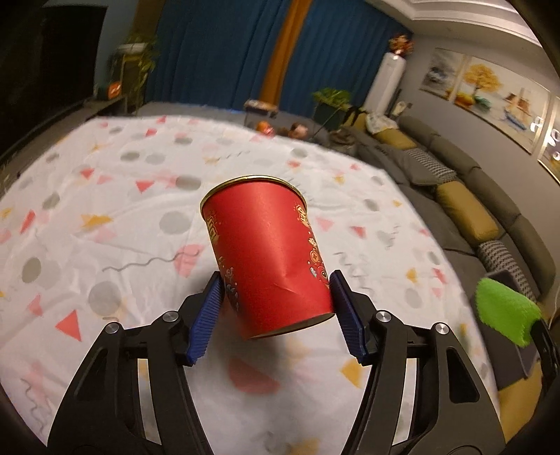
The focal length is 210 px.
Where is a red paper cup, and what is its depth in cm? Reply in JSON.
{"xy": [273, 272], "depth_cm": 9.3}
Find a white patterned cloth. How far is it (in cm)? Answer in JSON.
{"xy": [104, 236], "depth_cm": 15.5}
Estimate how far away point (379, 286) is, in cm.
21.7
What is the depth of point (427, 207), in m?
1.234
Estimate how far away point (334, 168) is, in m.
0.416
